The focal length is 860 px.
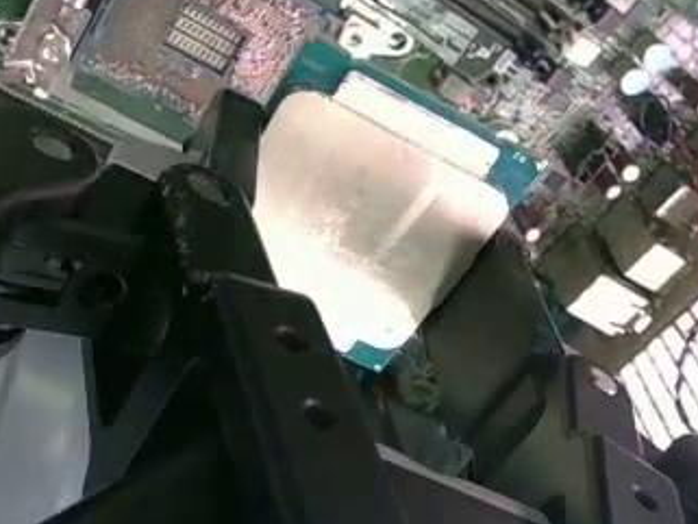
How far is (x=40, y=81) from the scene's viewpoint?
0.24 meters

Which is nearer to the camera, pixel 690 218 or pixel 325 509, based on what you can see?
pixel 325 509

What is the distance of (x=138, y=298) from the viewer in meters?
0.10

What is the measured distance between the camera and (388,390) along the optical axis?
0.33 m

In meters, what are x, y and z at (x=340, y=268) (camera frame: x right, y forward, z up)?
(-0.002, 0.147, -0.001)

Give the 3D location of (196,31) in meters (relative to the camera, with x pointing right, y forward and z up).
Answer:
(-0.043, 0.238, 0.065)

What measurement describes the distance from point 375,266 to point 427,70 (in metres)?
0.12

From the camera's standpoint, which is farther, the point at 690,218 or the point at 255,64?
the point at 690,218

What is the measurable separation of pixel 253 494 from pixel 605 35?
0.657 feet

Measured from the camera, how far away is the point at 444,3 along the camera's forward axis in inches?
9.43

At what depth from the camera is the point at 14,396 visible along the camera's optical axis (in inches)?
9.05

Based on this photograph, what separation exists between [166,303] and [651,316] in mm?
220

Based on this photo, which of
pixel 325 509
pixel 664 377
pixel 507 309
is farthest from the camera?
pixel 664 377

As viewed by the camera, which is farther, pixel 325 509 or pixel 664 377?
pixel 664 377

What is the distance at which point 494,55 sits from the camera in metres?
0.26

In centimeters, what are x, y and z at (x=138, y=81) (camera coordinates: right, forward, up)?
(-6.1, 24.3, 5.2)

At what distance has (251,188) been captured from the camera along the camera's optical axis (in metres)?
0.12

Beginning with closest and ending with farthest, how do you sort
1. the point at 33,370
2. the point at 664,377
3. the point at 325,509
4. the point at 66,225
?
the point at 325,509
the point at 66,225
the point at 33,370
the point at 664,377

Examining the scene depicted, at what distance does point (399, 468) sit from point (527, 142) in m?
0.20

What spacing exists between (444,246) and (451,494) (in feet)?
0.20

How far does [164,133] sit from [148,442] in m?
0.18

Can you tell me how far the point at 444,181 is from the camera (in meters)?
0.14

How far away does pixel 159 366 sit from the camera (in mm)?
95
